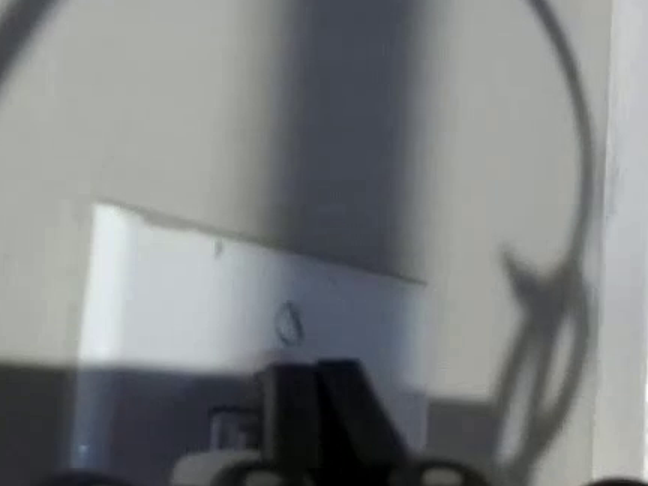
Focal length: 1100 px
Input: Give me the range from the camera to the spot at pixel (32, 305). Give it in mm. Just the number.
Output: 149
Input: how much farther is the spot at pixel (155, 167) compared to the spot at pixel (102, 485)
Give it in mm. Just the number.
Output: 48
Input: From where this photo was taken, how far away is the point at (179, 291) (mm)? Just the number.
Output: 168
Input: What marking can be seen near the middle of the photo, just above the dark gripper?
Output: A small dark green oval loop
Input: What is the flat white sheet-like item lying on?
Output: It is lying on a pale grey surface.
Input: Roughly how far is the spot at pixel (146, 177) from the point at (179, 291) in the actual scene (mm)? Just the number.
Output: 18
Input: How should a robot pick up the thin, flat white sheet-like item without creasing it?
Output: Gently, by an edge
